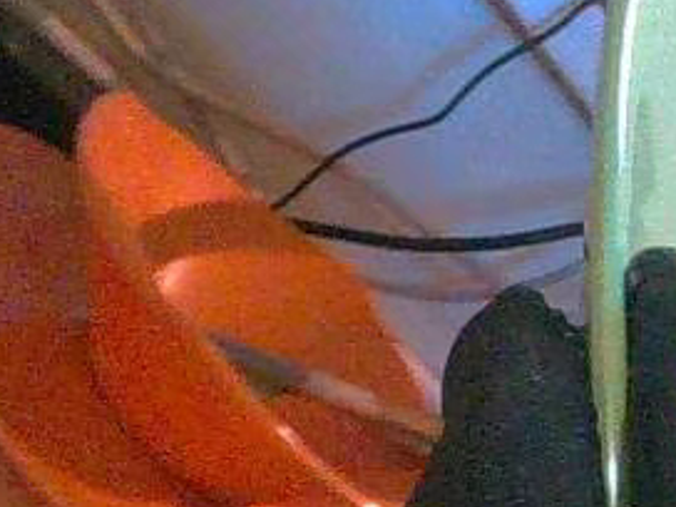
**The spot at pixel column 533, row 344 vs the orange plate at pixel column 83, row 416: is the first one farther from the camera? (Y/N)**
N.

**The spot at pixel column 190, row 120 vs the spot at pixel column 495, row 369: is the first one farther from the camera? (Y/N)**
Y.

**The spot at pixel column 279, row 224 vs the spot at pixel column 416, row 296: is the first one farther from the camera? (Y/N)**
N.

